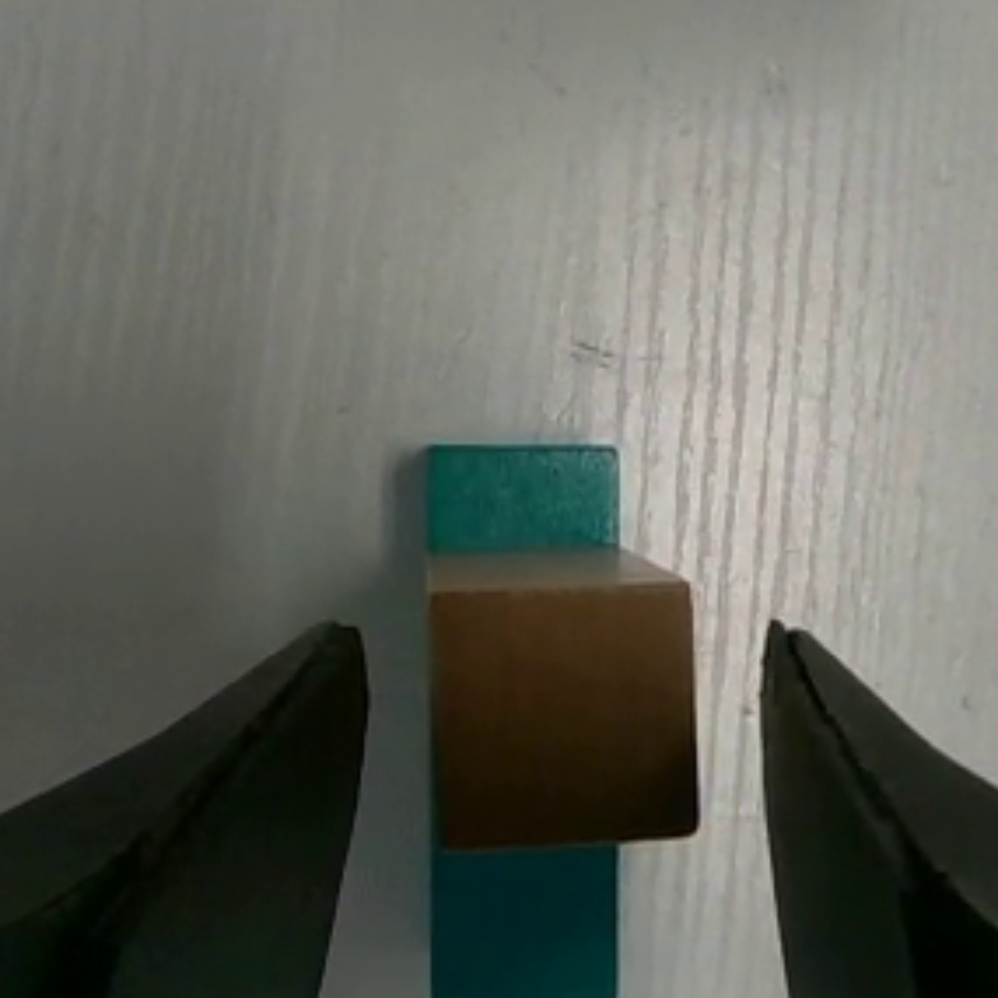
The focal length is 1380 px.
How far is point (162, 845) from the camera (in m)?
0.09
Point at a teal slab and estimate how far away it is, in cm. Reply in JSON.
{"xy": [520, 922], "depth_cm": 17.9}
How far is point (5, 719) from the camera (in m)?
0.19
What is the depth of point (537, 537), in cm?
17.6
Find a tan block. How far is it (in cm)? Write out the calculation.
Location: (558, 646)
Edges: (431, 703), (690, 693)
Span in the image = √((690 - 431)² + (703 - 693)²) = 259 px
Physical span ≈ 2.4 cm
Depth = focal length · physical span / span in the image = 1380 · 2.4 / 259 = 12.8 cm
